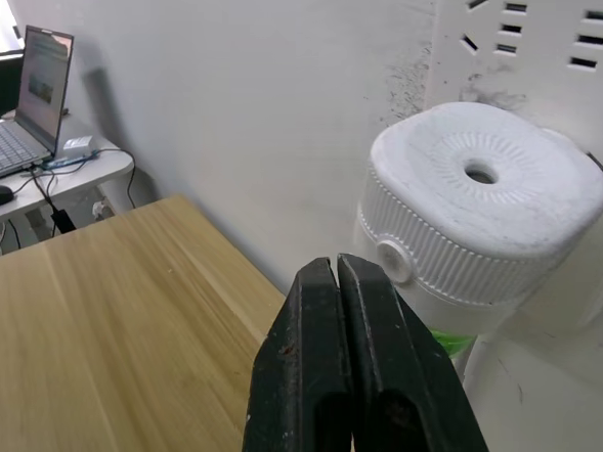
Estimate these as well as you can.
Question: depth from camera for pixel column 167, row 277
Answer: Roughly 45.5 cm

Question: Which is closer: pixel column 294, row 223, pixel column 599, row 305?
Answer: Pixel column 599, row 305

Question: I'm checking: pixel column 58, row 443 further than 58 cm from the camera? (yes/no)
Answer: No

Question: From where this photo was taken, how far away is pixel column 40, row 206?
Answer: Roughly 71.1 cm

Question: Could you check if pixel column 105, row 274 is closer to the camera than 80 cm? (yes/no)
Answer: Yes

